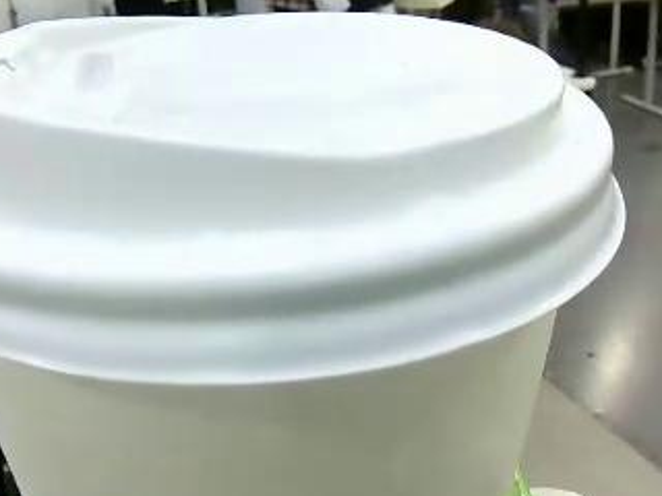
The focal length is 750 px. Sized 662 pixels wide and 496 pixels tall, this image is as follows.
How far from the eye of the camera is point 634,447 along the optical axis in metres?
1.97

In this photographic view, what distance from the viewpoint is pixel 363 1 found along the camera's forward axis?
2.92m

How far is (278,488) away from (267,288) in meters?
0.03

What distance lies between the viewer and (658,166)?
372.3 cm

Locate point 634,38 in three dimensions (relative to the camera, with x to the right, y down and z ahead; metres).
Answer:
(2.196, -1.472, 4.964)

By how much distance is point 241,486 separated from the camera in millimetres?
73

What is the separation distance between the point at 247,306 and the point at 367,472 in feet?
0.08

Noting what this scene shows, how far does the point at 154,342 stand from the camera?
6.2cm

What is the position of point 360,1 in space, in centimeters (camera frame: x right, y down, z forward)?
(13.6, -98.8, 292.0)

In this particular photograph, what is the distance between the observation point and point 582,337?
2.45 m

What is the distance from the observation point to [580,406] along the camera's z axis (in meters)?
2.14

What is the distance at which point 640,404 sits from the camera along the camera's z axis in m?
2.12

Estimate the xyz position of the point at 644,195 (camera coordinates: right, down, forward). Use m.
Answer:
(1.505, -0.246, 3.396)

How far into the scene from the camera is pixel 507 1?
12.820 ft
